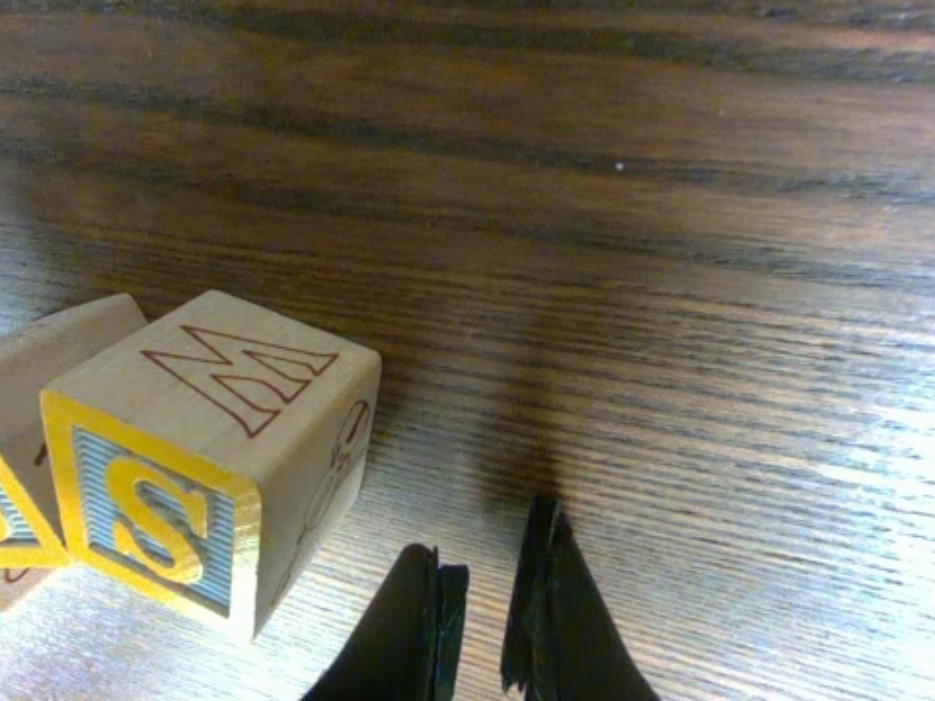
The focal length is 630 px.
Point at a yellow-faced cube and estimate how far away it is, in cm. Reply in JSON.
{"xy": [209, 421], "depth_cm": 7.2}
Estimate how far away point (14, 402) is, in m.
0.08
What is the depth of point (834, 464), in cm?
7.5
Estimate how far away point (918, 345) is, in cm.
6.6
